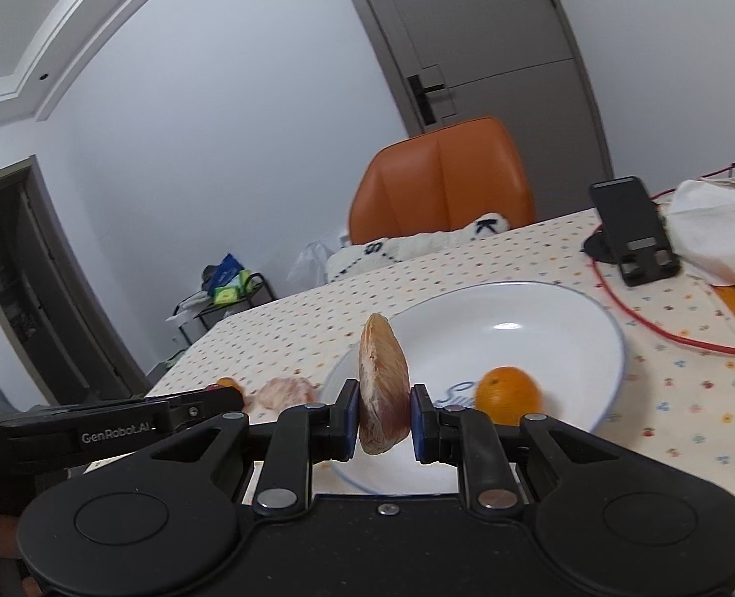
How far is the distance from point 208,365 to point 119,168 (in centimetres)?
221.2

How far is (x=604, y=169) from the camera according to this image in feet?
4.71

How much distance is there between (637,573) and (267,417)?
341 millimetres

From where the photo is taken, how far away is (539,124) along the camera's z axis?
4.683 feet

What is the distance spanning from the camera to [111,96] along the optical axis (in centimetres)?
173.0

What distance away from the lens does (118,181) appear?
2000 millimetres

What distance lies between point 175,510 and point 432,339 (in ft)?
0.91

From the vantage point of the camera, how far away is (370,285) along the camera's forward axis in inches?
21.07

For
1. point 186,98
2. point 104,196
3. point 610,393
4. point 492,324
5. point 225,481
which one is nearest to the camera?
point 225,481

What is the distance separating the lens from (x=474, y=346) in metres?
0.29

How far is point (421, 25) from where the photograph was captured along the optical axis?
132.4 centimetres

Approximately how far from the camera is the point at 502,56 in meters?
1.32

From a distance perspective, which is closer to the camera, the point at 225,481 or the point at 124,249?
the point at 225,481

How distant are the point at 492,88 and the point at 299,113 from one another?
0.90 m

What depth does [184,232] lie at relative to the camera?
2073mm

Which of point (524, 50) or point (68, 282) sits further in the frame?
point (68, 282)

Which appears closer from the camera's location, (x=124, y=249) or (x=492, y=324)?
(x=492, y=324)

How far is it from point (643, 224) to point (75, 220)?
314.1cm

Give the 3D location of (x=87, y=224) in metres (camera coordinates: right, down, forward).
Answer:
(-2.127, -0.552, 2.225)

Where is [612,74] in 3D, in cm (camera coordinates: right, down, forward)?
(92.2, -86.4, 102.3)

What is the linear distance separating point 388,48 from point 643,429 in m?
1.72

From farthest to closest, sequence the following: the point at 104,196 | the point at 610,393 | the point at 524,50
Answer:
the point at 104,196 → the point at 524,50 → the point at 610,393

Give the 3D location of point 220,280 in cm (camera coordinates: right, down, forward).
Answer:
(-81.7, -10.1, 197.8)
